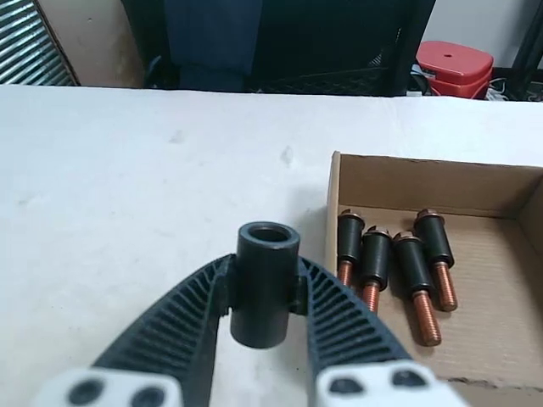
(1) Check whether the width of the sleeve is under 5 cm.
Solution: yep
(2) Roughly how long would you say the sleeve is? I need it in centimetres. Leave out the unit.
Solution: 4.3
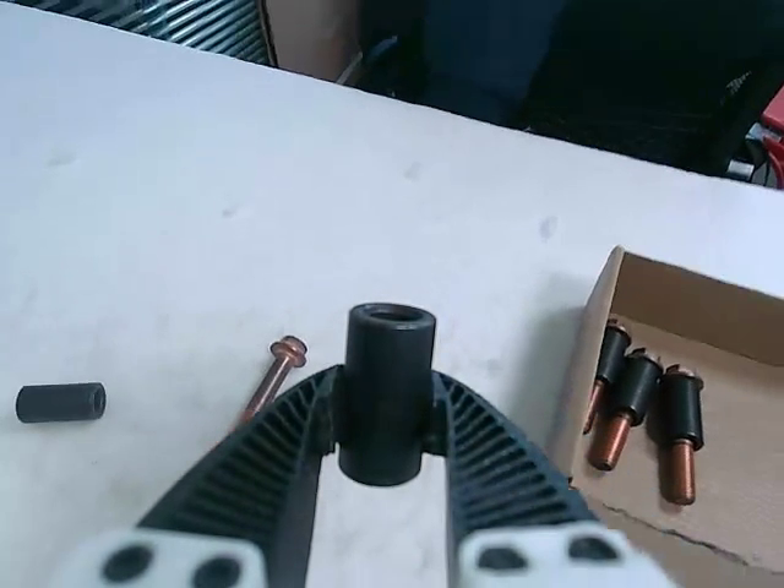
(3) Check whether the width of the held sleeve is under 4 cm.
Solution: yep
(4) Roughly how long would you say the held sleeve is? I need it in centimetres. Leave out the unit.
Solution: 4.2
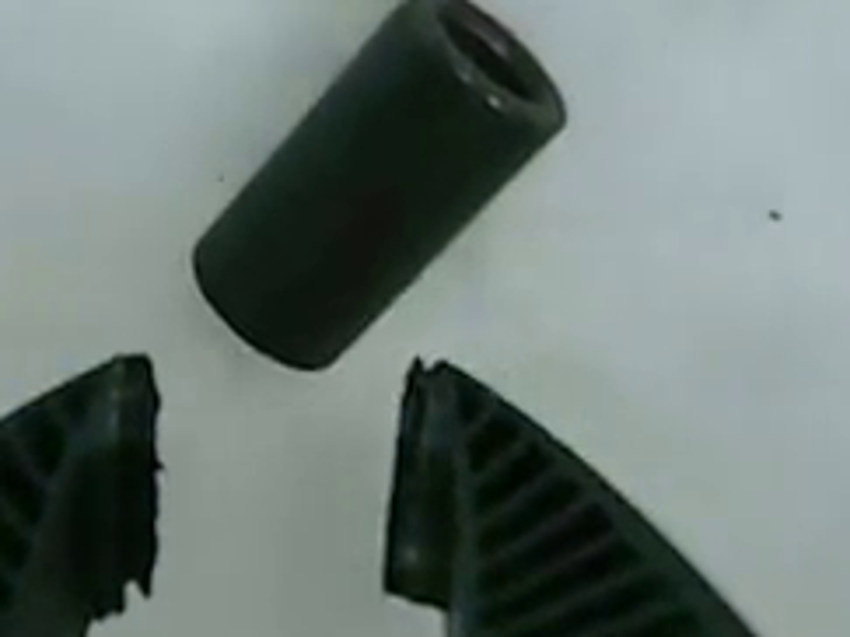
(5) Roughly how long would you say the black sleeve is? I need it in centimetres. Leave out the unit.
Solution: 4.2
